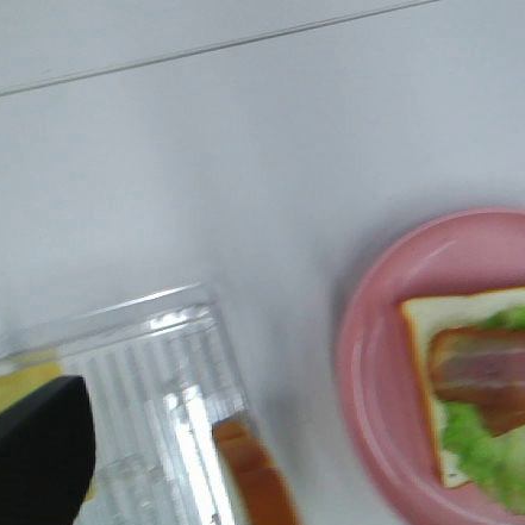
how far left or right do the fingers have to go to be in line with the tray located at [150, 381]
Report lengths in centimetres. 9.4 cm left.
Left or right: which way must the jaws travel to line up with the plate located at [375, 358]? Right.
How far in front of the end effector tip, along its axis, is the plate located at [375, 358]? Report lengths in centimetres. 20.9 cm.
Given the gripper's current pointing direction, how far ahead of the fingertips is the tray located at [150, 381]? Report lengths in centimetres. 20.1 cm.
